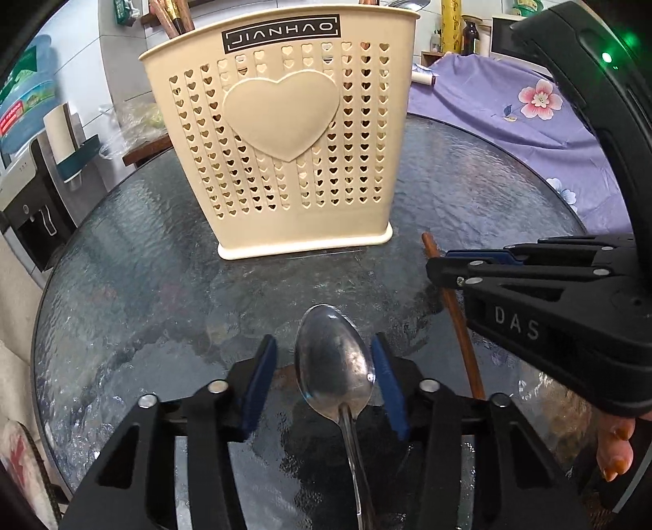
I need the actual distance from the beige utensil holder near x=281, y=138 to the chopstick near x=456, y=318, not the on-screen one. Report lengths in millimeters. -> Somewhere around 142 mm.
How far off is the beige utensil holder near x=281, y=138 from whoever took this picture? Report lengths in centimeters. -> It's roughly 11.3 cm from the lens.
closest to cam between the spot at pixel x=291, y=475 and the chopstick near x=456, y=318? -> I'd say the spot at pixel x=291, y=475.
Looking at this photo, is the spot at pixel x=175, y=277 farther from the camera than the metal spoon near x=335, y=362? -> yes
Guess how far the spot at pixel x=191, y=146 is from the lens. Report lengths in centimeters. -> That's 10.9 cm.
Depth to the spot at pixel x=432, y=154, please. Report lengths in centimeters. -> 30.0 cm.
